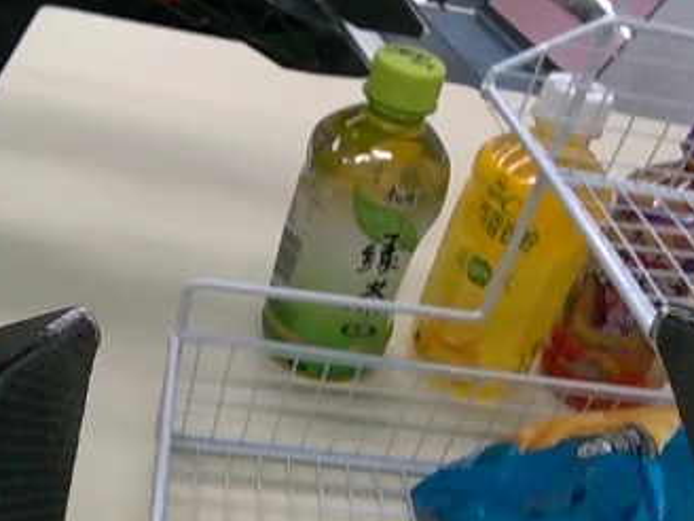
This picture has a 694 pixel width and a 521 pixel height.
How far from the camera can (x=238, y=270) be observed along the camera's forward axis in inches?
16.99

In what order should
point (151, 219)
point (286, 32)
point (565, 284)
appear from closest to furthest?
point (286, 32), point (565, 284), point (151, 219)

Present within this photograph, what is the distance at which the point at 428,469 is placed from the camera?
0.340 meters

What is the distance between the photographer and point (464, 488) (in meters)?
0.290

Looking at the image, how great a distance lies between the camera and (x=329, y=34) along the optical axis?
0.973 feet

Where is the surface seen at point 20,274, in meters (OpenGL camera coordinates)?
(-0.155, -0.006, -0.387)

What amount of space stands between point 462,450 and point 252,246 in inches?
6.48

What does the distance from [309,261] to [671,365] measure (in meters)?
0.257

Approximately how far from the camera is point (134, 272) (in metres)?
0.408

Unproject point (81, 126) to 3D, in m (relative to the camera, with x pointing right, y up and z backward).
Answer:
(-0.168, 0.085, -0.518)

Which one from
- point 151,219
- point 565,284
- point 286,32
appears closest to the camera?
point 286,32

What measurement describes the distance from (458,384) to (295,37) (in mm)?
176

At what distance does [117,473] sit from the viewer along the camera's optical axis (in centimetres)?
30.4

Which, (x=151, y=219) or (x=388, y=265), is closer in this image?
(x=388, y=265)

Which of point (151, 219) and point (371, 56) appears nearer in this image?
point (371, 56)

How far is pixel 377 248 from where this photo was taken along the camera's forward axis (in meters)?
0.339

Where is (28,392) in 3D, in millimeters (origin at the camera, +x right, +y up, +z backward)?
(-30, -13, -78)

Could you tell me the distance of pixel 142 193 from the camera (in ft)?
1.537

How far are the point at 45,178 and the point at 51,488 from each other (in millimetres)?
405

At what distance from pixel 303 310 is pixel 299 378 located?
0.034 metres

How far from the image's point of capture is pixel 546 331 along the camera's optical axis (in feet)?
1.251

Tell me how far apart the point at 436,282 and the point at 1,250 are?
0.212m

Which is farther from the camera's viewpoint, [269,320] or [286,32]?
[269,320]
